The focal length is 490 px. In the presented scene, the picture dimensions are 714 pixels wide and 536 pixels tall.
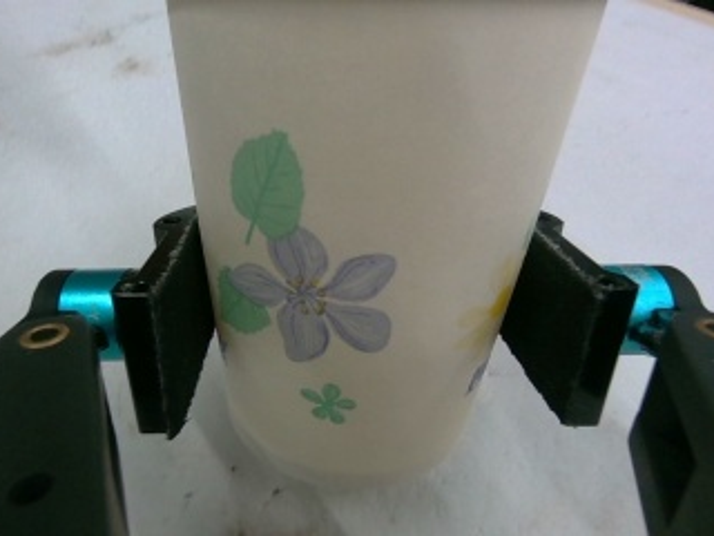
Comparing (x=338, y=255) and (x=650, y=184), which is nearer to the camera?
(x=338, y=255)

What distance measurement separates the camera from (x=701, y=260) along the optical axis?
0.165 m

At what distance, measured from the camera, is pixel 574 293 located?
0.263ft

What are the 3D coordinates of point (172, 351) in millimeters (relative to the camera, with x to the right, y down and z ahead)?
(-30, 13, 76)

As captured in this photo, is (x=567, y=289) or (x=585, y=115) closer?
(x=567, y=289)

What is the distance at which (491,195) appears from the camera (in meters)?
0.067

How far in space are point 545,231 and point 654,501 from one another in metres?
0.045

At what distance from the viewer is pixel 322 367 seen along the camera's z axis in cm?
7.9

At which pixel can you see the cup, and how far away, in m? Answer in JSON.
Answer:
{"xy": [367, 224], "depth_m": 0.064}

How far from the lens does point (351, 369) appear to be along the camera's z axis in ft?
0.260

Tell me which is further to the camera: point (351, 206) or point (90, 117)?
point (90, 117)

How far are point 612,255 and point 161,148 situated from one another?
0.166 metres

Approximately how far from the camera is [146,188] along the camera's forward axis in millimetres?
170

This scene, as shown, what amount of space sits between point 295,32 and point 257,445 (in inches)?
3.64

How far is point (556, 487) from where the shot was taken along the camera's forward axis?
11.5cm

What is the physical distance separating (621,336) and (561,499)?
55 mm

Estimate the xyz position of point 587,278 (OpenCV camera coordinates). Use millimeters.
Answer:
(35, 2, 78)

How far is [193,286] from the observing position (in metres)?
0.084
